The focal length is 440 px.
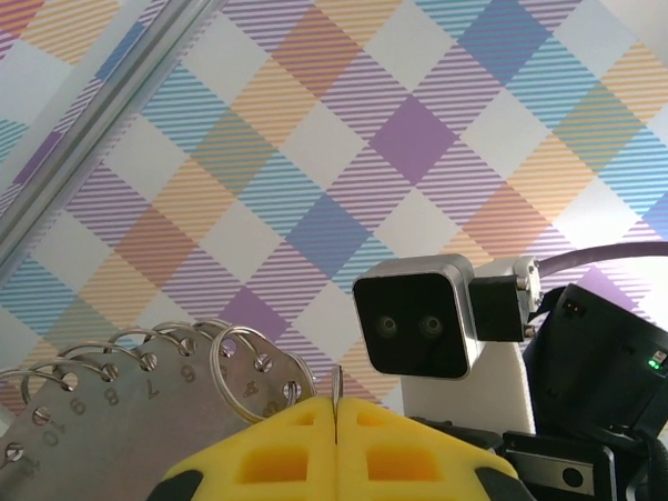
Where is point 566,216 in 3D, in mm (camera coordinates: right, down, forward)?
(323, -48, 602)

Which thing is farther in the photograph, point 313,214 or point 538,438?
point 313,214

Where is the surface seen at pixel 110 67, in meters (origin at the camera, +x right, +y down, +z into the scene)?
(-0.286, -0.234, 0.555)

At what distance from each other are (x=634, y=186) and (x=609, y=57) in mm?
174

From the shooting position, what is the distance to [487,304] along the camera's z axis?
15.4 cm

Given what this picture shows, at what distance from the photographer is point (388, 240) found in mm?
615

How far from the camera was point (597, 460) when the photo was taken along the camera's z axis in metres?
0.14

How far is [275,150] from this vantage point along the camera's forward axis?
0.60m

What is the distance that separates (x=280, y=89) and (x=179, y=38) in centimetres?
14.6

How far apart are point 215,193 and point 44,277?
284 millimetres

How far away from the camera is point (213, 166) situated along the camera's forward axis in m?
0.61

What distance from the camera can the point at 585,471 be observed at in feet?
0.45

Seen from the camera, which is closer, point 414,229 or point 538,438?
point 538,438

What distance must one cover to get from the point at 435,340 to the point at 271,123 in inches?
19.87

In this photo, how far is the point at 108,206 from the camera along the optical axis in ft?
2.03

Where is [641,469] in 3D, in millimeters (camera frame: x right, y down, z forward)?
(151, 107, 211)

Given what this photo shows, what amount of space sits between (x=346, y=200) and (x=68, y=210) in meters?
0.40

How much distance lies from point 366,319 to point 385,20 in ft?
1.74

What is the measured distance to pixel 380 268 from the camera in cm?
17.3

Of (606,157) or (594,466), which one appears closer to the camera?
(594,466)

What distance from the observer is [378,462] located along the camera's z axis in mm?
71
